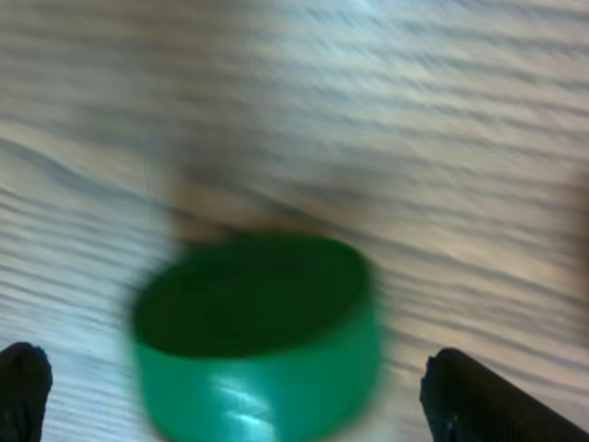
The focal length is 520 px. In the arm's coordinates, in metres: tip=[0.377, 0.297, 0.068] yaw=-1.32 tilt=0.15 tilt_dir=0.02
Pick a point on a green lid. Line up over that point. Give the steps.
Green lid: at (293, 362)
Where the gripper would land: (233, 238)
Offset right in the picture ≈ 0.013 m
Offset up in the picture ≈ -0.014 m
Picture right, in the arm's axes = (cos(yaw), sin(yaw)) = (cos(-1.32), sin(-1.32)) = (0.248, -0.969)
Picture up, in the arm's axes = (-sin(yaw), cos(yaw)) = (0.969, 0.248)
Move = offset right × picture right + offset up × picture up = 0.013 × (0.248, -0.969) + (-0.014) × (0.969, 0.248) = (-0.010, -0.016) m
New position = tip + move = (0.377, 0.297) + (-0.010, -0.016) = (0.367, 0.281) m
Distance to move = √((-0.010)² + (-0.016)²) = 0.019 m
Lined up to begin with (within 0.02 m)? 0.019 < 0.02, so yes
